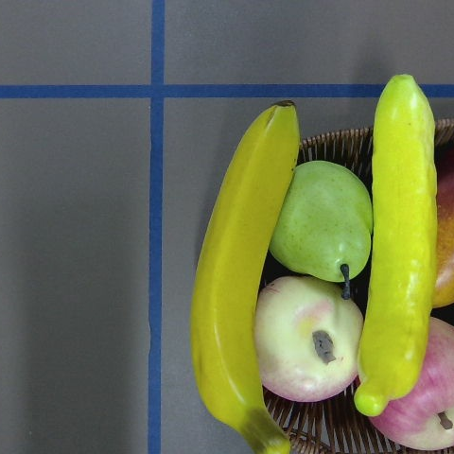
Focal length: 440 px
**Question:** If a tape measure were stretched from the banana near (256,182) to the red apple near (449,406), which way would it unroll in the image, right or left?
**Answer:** right

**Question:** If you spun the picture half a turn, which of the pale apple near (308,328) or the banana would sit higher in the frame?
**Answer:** the pale apple

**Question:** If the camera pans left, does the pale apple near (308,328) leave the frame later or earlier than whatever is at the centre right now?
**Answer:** earlier

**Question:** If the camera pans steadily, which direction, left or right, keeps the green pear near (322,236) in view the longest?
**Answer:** right

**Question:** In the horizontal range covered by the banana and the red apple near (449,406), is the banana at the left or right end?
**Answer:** left

